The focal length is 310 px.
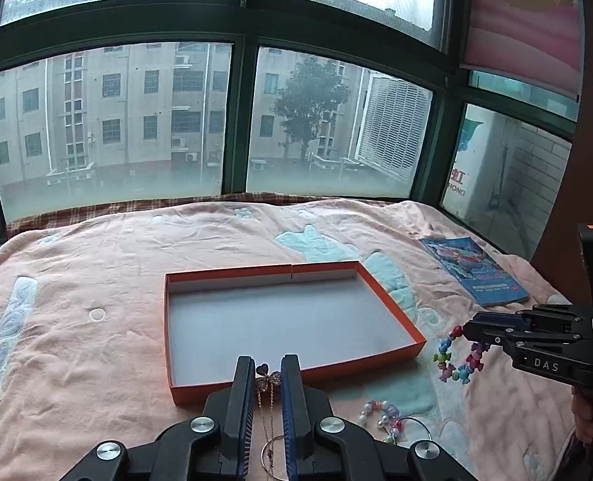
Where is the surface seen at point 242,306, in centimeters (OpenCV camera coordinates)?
(-7.2, 8.7, 39.9)

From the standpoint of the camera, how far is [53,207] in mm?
554

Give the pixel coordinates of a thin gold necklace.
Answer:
[269, 416]

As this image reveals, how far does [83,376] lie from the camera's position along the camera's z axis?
0.819 feet

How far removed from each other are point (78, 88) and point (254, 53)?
0.377 meters

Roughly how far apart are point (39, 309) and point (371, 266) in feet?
1.809

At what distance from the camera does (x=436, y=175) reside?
923 millimetres

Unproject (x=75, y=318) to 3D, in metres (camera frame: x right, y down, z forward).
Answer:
(-0.289, 0.094, 0.322)

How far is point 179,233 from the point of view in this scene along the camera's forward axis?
1.816ft

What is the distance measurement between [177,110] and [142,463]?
676 mm

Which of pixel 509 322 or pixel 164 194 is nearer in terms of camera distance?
pixel 509 322

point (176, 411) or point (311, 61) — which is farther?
point (311, 61)

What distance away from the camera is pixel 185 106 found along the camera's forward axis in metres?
0.599

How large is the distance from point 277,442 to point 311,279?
270mm

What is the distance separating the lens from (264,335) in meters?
0.357

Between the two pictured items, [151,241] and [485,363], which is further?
[151,241]

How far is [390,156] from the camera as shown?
887 mm

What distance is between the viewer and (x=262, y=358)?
0.324 metres
